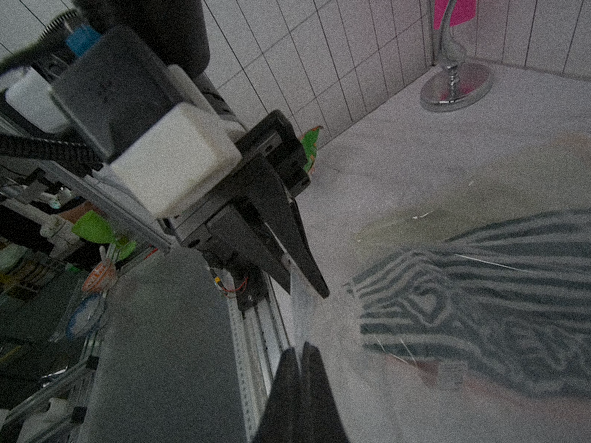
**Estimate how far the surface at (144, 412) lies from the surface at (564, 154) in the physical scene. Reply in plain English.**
That's roughly 87.4 cm.

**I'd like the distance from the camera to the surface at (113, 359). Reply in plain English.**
About 60.8 cm from the camera.

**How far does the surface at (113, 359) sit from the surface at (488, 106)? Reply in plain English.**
Roughly 104.1 cm in a straight line.

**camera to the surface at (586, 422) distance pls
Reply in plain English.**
Approximately 24.0 cm.

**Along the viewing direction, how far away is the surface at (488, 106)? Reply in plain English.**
Roughly 55.6 cm from the viewpoint.

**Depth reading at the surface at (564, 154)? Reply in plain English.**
Approximately 41.4 cm.

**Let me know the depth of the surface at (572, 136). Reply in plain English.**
Close to 42.7 cm.

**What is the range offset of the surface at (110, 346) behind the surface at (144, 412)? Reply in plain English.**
My estimate is 16.2 cm.

